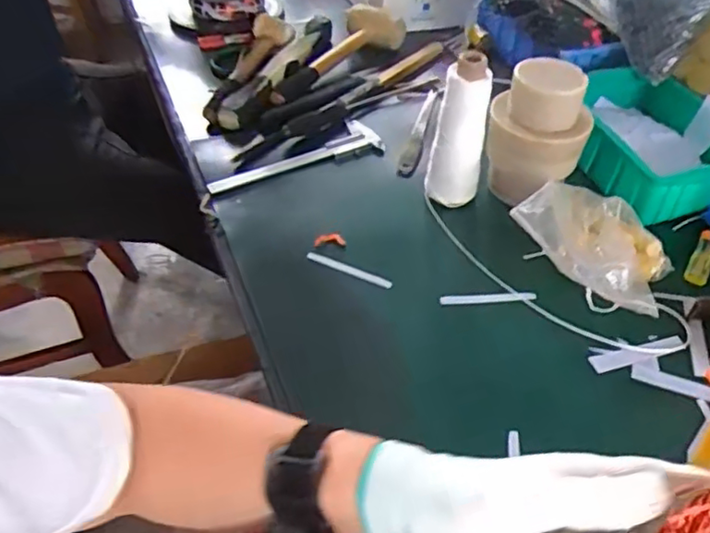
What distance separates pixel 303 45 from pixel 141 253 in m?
0.940

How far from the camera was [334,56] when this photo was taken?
95.0cm

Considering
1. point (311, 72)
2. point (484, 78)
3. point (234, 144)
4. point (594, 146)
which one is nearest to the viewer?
point (484, 78)

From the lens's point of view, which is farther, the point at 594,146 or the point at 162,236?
the point at 162,236

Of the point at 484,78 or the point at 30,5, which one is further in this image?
the point at 30,5

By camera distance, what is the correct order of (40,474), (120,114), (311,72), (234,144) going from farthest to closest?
(120,114) > (311,72) > (234,144) > (40,474)

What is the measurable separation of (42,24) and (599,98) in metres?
0.856

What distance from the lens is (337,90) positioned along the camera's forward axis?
2.968 ft

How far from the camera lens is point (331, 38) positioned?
1010mm

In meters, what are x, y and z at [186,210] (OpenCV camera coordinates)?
(-0.291, -0.097, 1.096)

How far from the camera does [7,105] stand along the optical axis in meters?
0.987

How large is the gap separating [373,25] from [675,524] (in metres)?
0.897

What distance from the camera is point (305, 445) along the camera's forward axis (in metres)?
0.373

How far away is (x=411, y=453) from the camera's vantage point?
0.353 meters

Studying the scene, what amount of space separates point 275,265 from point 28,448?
1.207 ft

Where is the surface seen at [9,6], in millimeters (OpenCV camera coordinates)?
(-517, -390, 975)

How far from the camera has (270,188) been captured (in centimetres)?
74.6

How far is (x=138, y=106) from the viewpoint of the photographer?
133.6 centimetres

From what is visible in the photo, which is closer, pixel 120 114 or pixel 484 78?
pixel 484 78

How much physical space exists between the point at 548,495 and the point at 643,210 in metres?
0.489

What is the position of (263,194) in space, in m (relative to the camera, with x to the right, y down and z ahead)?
(-0.106, -0.085, 0.739)

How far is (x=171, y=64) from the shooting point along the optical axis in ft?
3.328

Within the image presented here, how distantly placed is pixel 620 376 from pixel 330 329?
28.3cm
